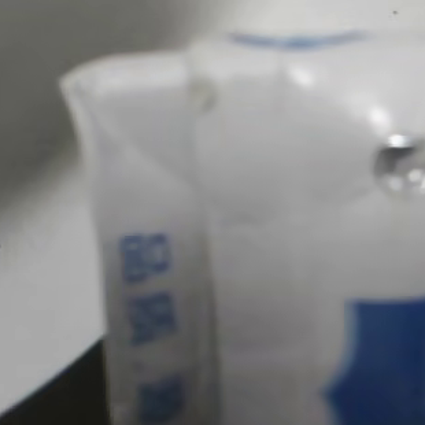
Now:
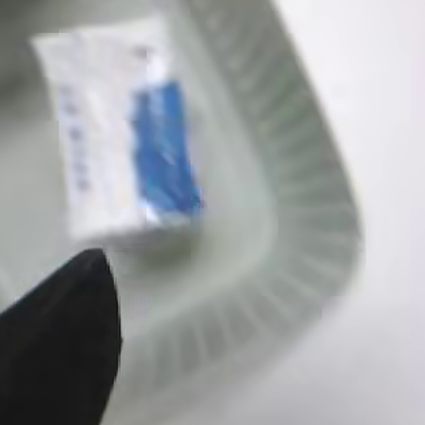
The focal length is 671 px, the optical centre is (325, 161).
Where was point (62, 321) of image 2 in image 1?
on the gripper
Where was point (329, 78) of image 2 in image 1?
out of view
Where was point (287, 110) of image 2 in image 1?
out of view
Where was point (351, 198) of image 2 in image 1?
out of view
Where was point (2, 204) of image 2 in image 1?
out of view
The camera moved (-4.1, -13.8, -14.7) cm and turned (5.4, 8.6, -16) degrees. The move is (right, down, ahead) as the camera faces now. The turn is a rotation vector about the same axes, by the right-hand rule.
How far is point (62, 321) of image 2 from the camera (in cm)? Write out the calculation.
In image 1: it moves with the camera, so can't triangulate
Depth by eye ≈ 9.6 cm
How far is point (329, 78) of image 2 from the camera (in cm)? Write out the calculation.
In image 1: out of view, so can't triangulate
Depth by eye ≈ 35.9 cm
